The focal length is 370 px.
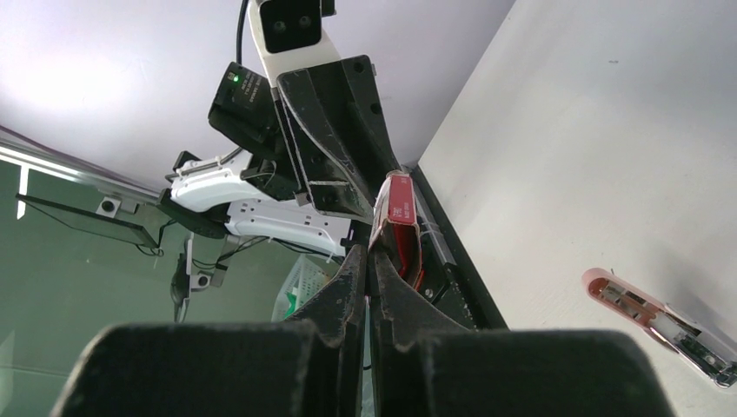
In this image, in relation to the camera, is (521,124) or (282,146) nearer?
(282,146)

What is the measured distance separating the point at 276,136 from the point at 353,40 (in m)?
0.48

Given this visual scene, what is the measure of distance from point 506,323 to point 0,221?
4.050ft

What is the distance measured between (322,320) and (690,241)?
34.2 cm

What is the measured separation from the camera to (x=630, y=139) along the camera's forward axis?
372 millimetres

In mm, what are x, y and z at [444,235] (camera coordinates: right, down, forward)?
(122, 45, 631)

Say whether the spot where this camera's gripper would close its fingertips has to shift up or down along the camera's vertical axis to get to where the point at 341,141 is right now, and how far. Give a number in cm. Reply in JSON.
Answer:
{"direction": "up", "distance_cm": 6.1}

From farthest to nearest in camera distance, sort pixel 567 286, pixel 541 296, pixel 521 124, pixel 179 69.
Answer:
pixel 179 69 → pixel 521 124 → pixel 541 296 → pixel 567 286

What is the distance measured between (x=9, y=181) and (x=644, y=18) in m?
1.23

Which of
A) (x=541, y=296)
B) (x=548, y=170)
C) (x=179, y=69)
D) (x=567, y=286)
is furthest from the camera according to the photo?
(x=179, y=69)

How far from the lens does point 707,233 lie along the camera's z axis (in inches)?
11.27

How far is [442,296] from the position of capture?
0.57 m

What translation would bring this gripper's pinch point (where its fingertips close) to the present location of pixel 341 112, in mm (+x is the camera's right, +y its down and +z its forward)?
(-18, -83, 106)

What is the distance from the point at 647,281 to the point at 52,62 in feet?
3.19

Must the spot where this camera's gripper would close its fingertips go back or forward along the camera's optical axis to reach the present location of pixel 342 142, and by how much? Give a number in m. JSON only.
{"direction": "forward", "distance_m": 0.094}

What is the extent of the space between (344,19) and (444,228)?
0.45m

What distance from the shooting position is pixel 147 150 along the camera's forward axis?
80.7cm

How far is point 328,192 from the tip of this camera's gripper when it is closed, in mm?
124

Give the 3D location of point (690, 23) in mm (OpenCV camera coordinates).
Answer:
(308, -180, 358)

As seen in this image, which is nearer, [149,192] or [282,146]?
[282,146]

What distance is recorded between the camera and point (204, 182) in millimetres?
489

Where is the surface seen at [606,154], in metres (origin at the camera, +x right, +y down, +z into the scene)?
(0.248, -0.058, 0.393)

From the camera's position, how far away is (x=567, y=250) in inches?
15.62

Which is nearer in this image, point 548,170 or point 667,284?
point 667,284

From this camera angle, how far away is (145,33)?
68.0cm

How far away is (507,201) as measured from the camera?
512 millimetres

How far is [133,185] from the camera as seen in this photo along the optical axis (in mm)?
843
